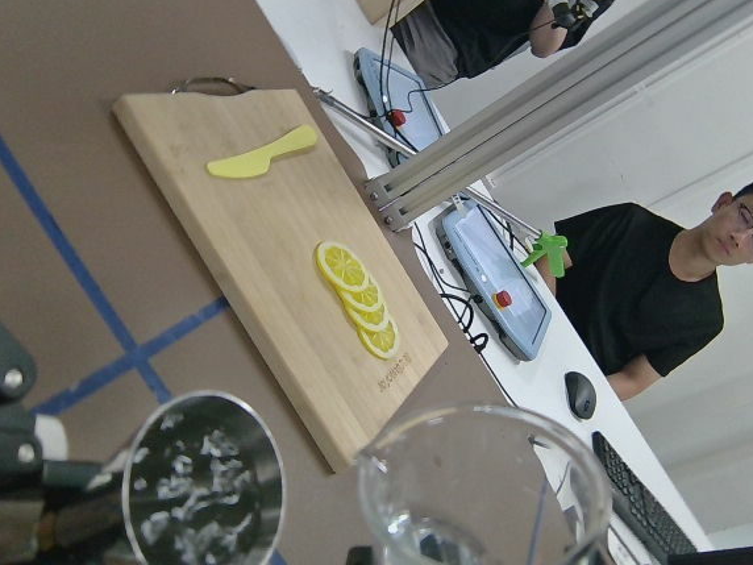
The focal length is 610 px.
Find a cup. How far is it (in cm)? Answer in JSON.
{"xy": [467, 485], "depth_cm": 13.5}
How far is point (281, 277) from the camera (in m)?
0.54
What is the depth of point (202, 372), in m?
0.44
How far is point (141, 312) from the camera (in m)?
0.44
